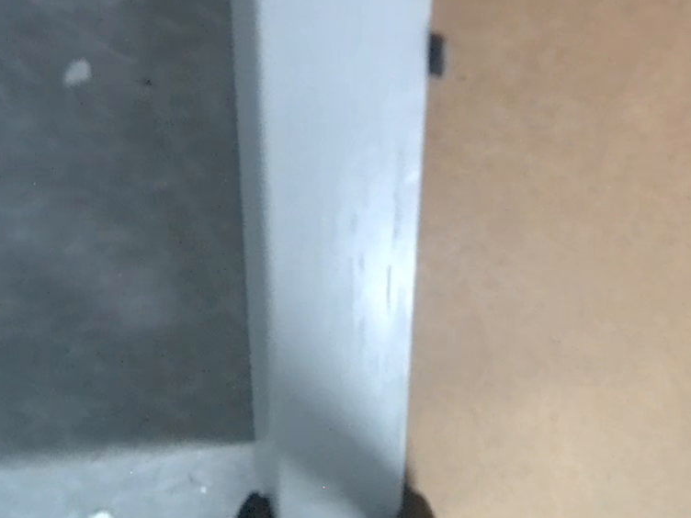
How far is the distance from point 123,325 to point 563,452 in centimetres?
7.7

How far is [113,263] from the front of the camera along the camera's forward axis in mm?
85

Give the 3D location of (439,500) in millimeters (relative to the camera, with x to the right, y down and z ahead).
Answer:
(16, 39, 113)

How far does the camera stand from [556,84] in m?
0.080

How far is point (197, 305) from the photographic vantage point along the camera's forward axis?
0.091m

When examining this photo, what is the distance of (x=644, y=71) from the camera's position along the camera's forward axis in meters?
0.081

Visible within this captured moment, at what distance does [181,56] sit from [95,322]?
0.125 ft

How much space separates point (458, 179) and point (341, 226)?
0.069ft

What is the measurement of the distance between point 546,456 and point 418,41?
77 millimetres

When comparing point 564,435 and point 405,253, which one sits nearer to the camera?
point 405,253

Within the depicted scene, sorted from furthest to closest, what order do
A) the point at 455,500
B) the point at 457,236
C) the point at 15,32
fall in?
1. the point at 455,500
2. the point at 457,236
3. the point at 15,32

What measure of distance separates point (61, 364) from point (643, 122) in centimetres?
8.9

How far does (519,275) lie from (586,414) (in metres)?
0.030

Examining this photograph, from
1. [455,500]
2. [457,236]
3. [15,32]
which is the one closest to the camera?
[15,32]

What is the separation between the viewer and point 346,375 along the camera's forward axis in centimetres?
8.3

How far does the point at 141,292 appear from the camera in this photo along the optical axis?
0.089 metres

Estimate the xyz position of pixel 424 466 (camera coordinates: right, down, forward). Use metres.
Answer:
(0.013, 0.032, 0.109)

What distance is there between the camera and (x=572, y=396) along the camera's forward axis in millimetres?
107

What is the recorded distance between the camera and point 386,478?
0.304ft

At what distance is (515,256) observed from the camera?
94 millimetres

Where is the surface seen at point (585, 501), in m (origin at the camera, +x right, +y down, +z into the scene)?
(0.044, 0.041, 0.119)

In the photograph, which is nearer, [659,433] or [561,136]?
[561,136]

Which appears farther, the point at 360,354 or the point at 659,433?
the point at 659,433
